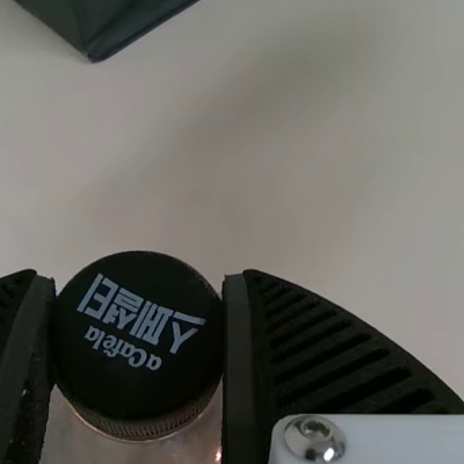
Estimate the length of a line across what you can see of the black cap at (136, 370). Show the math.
Actual span ≈ 4.1 cm
Opposite edges: (136, 253), (136, 438)
Apparent span = 438 − 253 = 185 px
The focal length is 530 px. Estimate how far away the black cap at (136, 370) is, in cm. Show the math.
Depth = focal length × actual span / apparent span = 530 × 4.1 / 185 = 11.7 cm
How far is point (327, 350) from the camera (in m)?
0.095
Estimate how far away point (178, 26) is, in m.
0.431
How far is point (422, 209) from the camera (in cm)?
33.9
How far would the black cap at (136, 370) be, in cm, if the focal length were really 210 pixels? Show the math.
Depth = focal length × actual span / apparent span = 210 × 4.1 / 185 = 4.7 cm
